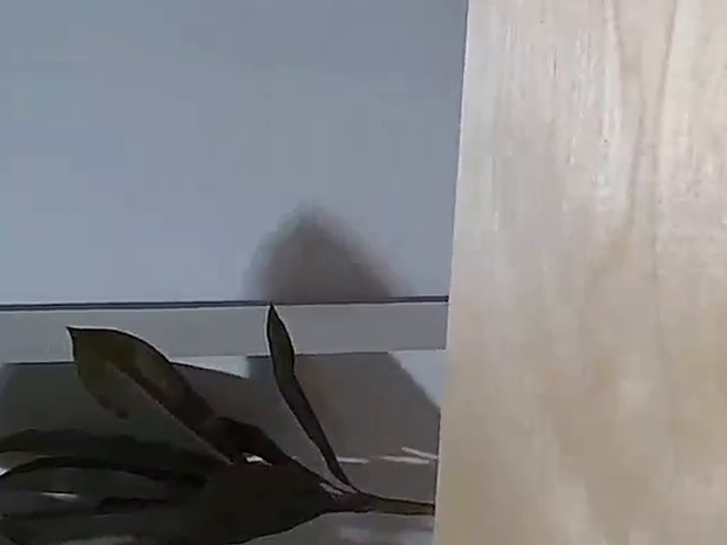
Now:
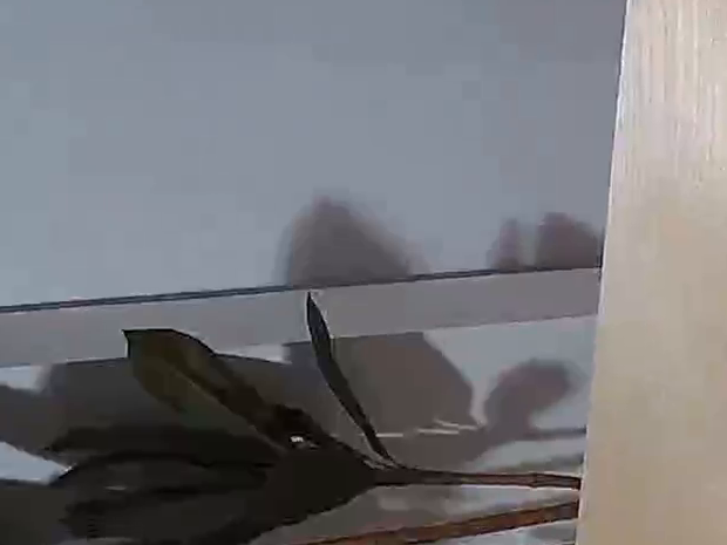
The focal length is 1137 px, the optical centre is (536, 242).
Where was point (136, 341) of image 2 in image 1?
[83, 342]
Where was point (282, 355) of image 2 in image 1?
[242, 369]
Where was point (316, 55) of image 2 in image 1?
[298, 62]
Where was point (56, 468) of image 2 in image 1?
out of view
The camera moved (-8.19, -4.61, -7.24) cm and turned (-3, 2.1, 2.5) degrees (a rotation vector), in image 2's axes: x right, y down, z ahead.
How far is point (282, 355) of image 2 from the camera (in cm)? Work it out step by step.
In image 1: (242, 369)
Lens distortion: small
Without the rotation = (242, 369) rotated by (3, -2.1, -2.5) degrees = (203, 324)
Shift in x = 203 - 282 = -79 px
Pixels from centre = 203 - 536 = -333 px
Depth = (focal length * move right - pixels from centre * move ahead) / shift = (1137 * (-8.19) - (-333) * (-7.24)) / (-79) = (-9312.03 - 2410.92) / (-79) = -11722.95 / (-79) = 148.4 cm
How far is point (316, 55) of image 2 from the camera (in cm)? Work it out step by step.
In image 1: (298, 62)
Lens distortion: small
Without the rotation = (298, 62) rotated by (3, -2.1, -2.5) degrees = (243, 10)
Shift in x = 243 - 316 = -73 px
Pixels from centre = 243 - 536 = -293 px
Depth = (focal length * move right - pixels from centre * move ahead) / shift = (1137 * (-8.19) - (-293) * (-7.24)) / (-73) = (-9312.03 - 2121.32) / (-73) = -11433.35 / (-73) = 156.6 cm
